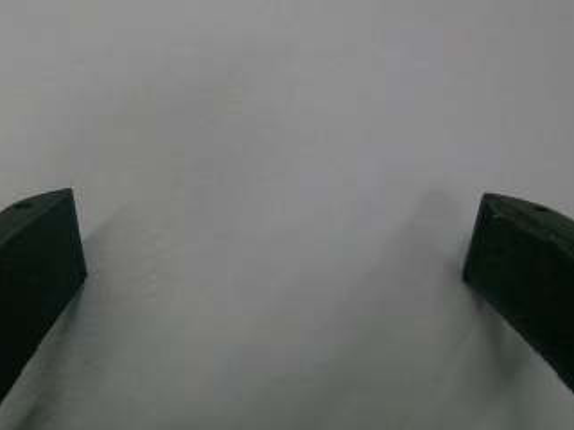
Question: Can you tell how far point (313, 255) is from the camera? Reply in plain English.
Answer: Point (313, 255) sits about 10.1 centimetres away.

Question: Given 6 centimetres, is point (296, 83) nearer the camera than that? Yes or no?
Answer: no

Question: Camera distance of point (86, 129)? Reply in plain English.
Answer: Its depth is about 10.8 centimetres.

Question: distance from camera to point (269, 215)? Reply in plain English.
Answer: Approximately 10.4 centimetres.

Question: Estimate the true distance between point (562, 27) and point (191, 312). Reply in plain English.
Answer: Just about 15.9 centimetres.

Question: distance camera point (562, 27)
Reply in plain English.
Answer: Approximately 14.6 centimetres.

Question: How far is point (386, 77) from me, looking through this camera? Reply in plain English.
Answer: That's 12.9 centimetres.

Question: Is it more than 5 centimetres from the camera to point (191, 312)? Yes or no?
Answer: yes

